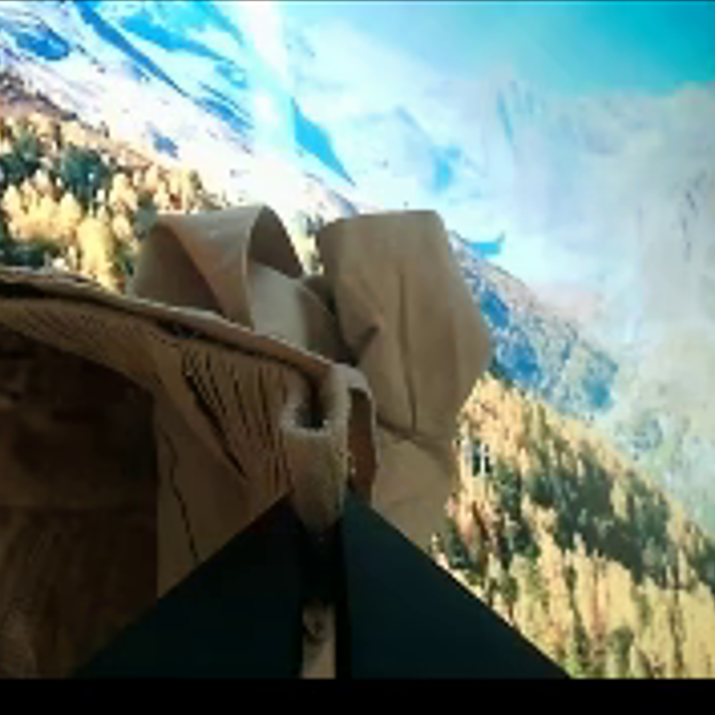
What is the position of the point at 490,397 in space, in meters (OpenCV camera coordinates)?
(0.075, 0.023, 0.557)

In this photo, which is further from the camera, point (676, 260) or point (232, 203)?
point (676, 260)

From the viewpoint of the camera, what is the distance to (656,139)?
0.77m

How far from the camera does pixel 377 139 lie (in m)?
0.53

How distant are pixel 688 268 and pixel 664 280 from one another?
0.04m

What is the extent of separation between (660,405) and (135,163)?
0.44 metres

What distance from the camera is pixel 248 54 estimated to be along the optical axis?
0.47m

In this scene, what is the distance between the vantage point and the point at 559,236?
25.19 inches

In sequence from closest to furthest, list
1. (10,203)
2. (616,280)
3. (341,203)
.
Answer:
(10,203) < (341,203) < (616,280)

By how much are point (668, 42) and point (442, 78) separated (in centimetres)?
33.8

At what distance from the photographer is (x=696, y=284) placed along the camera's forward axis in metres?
0.77

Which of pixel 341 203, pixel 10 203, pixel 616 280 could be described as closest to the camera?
pixel 10 203

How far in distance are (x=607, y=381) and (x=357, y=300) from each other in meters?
0.33

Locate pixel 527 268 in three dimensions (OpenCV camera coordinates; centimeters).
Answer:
(10.4, -5.5, 60.5)

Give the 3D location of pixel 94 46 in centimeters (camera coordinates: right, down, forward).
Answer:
(-11.1, -13.2, 40.3)

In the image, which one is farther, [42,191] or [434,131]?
[434,131]

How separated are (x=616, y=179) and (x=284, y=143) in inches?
12.71

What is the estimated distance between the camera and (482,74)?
617 millimetres

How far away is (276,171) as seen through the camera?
46.7cm

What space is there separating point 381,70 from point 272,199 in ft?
0.43

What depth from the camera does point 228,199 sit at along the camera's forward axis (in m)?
0.44

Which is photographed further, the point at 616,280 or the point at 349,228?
the point at 616,280

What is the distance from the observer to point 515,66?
64.7 cm
